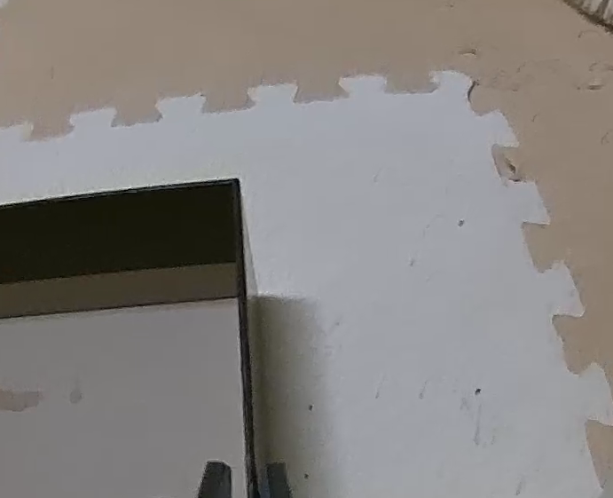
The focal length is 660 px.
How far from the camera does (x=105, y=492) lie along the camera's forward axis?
0.214 metres

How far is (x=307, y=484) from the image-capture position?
21.8 cm

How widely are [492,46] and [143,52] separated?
199mm

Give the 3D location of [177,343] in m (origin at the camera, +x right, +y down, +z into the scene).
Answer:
(-0.049, 0.036, 0.247)

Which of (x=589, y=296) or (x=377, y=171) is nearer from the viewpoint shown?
(x=589, y=296)

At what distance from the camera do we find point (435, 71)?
1.125 feet

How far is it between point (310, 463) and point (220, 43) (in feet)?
0.794

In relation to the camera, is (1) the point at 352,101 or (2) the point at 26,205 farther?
(1) the point at 352,101

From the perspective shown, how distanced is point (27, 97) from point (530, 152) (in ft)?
0.884

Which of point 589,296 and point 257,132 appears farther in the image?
point 257,132

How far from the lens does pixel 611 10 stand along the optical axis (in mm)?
351

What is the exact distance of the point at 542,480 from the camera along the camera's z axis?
217 millimetres

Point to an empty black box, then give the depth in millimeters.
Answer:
(5, 229), 214 millimeters

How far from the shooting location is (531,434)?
0.227 meters

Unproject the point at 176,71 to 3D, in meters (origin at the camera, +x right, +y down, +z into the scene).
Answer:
(-0.069, -0.098, 0.347)

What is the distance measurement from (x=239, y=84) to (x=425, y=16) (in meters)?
0.123

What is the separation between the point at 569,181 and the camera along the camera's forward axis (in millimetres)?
298

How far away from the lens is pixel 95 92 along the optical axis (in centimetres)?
34.1
